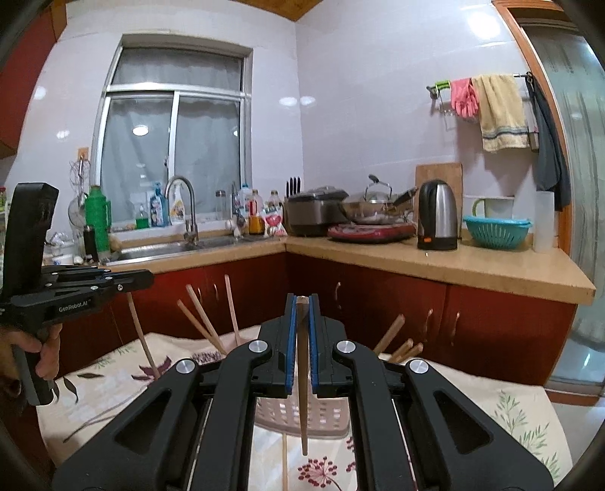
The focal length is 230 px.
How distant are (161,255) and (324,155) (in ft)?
4.112

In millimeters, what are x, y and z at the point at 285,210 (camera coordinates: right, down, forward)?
(-107, -193, 1371)

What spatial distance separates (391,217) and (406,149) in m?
0.468

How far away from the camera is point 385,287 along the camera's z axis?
0.658 meters

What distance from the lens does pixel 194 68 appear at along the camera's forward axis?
1.326 metres

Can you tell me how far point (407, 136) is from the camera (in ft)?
3.502

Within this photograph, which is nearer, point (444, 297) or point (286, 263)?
point (444, 297)

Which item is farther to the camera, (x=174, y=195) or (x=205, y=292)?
(x=174, y=195)

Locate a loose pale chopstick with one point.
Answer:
(284, 461)

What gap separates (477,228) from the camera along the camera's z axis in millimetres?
654

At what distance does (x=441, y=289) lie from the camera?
0.509 metres

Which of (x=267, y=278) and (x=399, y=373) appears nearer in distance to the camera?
(x=399, y=373)

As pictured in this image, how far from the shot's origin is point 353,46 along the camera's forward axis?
1173 mm

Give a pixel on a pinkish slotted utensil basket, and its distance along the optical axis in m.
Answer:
(328,416), 0.256 m

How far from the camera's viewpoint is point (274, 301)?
1051 mm

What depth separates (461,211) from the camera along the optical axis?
2.824 ft

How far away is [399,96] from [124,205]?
1818mm

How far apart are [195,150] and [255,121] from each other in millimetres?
481

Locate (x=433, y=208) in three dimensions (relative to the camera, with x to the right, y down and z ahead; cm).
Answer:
(41.2, -11.0, 65.0)
